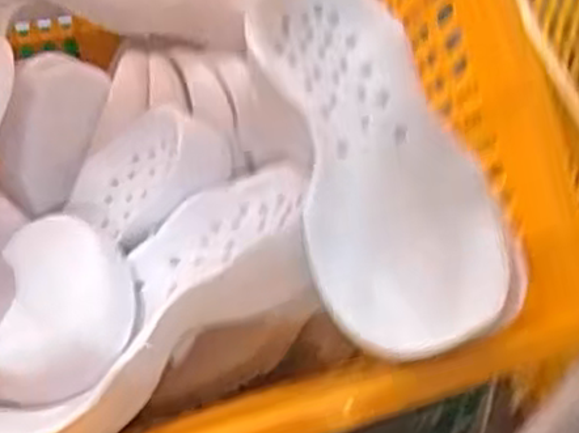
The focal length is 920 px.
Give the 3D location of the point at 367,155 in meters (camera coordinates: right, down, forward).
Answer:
(0.053, -0.042, 0.614)

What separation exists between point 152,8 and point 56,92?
11.6 cm

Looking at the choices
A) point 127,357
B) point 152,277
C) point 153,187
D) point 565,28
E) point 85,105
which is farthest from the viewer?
point 565,28

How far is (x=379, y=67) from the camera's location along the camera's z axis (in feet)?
2.15

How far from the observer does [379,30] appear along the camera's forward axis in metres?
0.66

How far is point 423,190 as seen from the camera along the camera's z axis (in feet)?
1.97

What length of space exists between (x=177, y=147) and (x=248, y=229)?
97mm

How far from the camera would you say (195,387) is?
71.0cm

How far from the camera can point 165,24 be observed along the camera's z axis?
0.84 m

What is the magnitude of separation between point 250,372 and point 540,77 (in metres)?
0.32

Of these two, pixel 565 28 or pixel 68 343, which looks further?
pixel 565 28

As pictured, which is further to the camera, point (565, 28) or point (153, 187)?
point (565, 28)

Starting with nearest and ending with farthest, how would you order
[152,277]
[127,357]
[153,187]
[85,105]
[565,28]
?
[127,357]
[152,277]
[153,187]
[85,105]
[565,28]

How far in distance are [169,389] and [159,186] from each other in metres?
0.15

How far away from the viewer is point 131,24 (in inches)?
33.37

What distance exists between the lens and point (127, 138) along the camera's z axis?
0.75 metres

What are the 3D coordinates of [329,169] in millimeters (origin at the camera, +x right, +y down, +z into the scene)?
(26, -31, 604)

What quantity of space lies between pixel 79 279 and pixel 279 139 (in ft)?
0.66

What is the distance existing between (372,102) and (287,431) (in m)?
0.25

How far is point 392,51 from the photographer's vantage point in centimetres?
65.5

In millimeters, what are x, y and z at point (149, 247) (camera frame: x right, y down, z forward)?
(-98, 22, 666)

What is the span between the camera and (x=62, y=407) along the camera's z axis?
570 mm

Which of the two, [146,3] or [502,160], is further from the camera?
[146,3]
